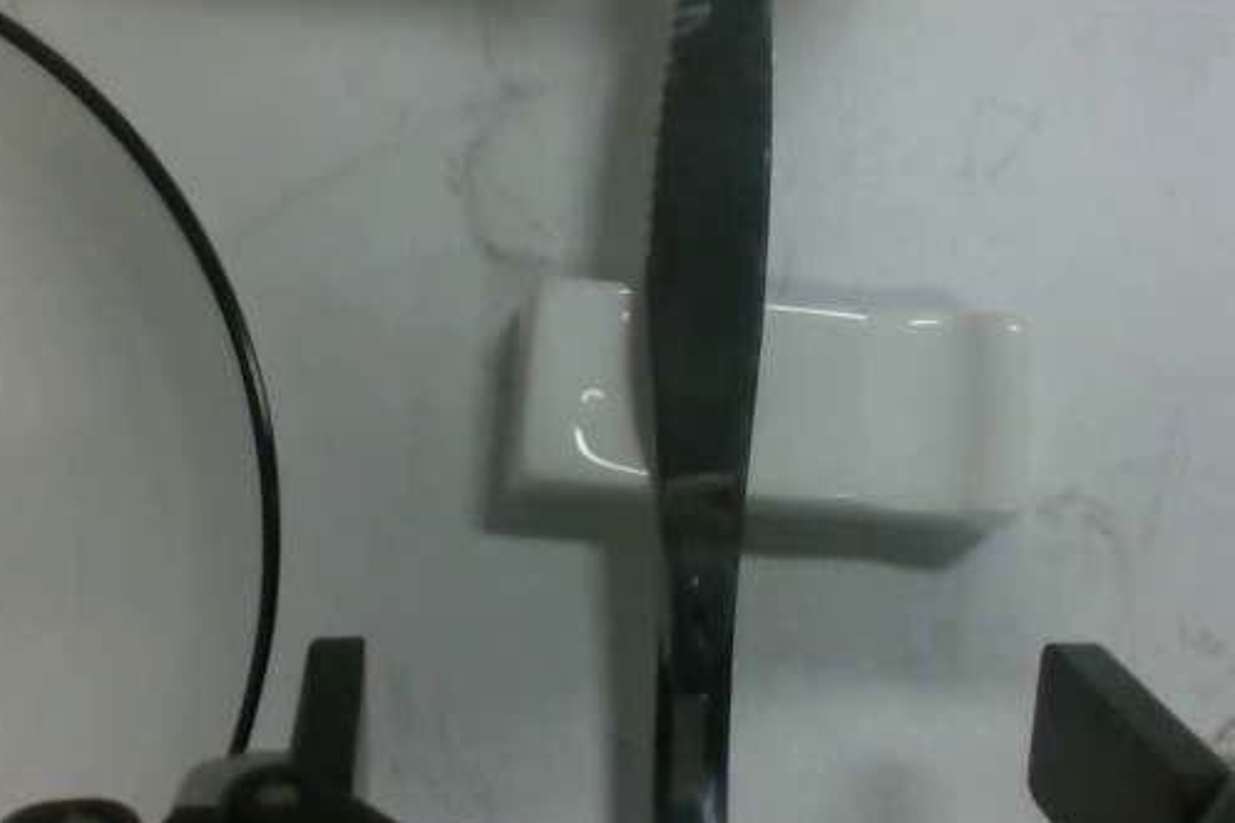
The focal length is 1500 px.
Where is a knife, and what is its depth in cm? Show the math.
Location: (714, 155)
Opposite edges: (652, 369), (756, 374)
Apparent span = √((756 - 652)² + (374 - 369)²) = 104 px
Physical span ≈ 1.4 cm
Depth = focal length × physical span / apparent span = 1500 × 1.4 / 104 = 20.2 cm
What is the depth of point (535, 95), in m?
0.237
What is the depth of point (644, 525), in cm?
22.4
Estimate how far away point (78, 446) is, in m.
0.223
